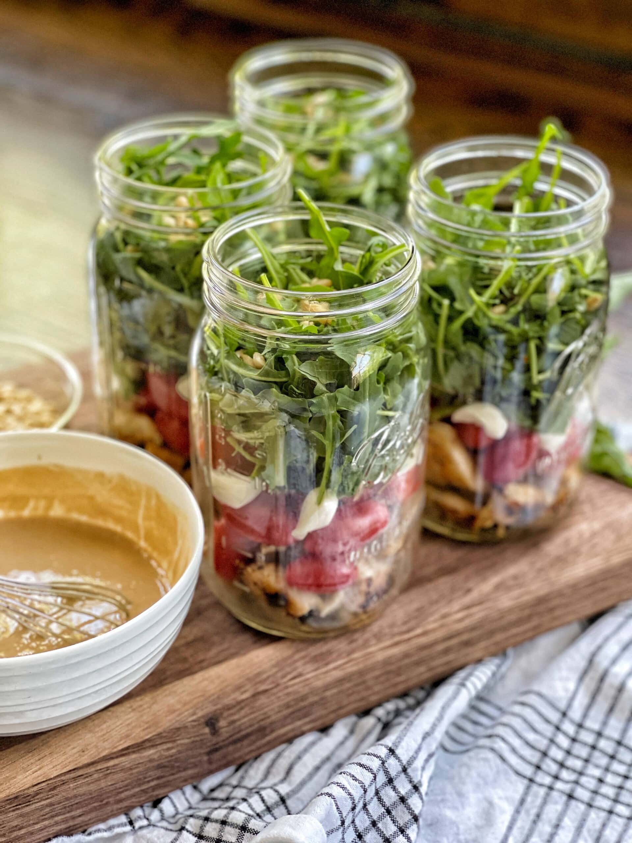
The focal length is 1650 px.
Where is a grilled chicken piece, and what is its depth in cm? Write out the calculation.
Position in the image: (449, 459)
Edge pixels: (432, 424), (468, 491)
Span in pixels = √((468 − 432)² + (491 − 424)²) = 76 px
Real span ≈ 3.3 cm
Distance = focal length × real span / span in pixels = 1650 × 3.3 / 76 = 71.6 cm
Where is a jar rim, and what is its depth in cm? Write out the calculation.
Position in the image: (348, 296)
Edge pixels: (203, 259), (420, 267)
Span in pixels = √((420 − 203)² + (267 − 259)²) = 217 px
Real span ≈ 8.7 cm
Distance = focal length × real span / span in pixels = 1650 × 8.7 / 217 = 66.2 cm
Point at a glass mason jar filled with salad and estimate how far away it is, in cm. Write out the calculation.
Position in the image: (308, 417)
Edge pixels: (305, 637), (312, 202)
Span in pixels = √((312 − 305)² + (637 − 202)²) = 435 px
Real span ≈ 17.3 cm
Distance = focal length × real span / span in pixels = 1650 × 17.3 / 435 = 65.6 cm
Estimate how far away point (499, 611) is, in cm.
72.7
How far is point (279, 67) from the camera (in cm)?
88.6
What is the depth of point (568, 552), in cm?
75.9
